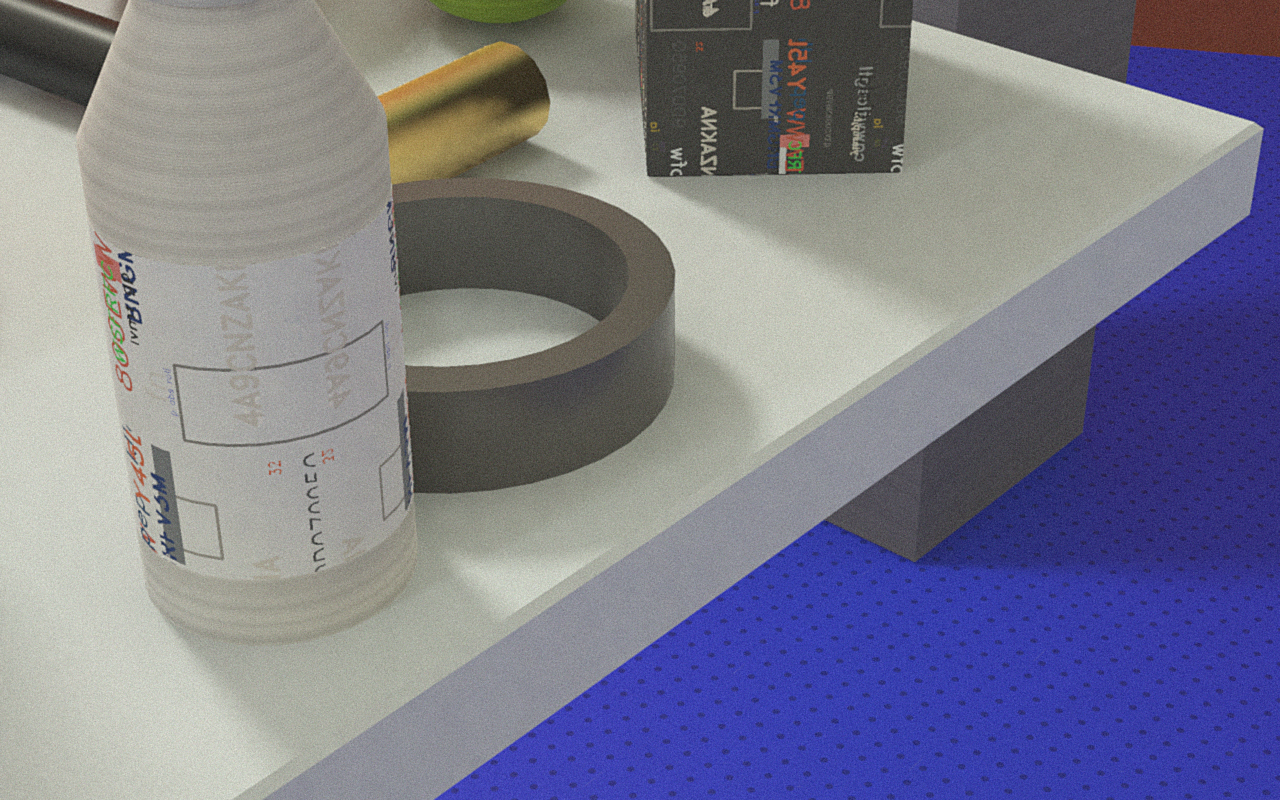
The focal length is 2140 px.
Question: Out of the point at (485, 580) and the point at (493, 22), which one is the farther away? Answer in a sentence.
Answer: The more distant is the point at (493, 22).

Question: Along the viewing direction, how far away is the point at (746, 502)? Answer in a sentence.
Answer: The point at (746, 502) sits about 44.4 cm away.

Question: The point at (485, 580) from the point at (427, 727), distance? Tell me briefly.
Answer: ~3.3 cm

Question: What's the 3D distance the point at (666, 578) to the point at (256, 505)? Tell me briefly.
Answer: ~9.4 cm

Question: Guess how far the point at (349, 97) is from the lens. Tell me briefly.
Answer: Around 35.4 cm.

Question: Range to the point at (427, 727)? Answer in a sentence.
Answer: The camera is 38.6 cm from the point at (427, 727).

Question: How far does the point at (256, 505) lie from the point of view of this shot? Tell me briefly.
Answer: About 37.3 cm from the camera.

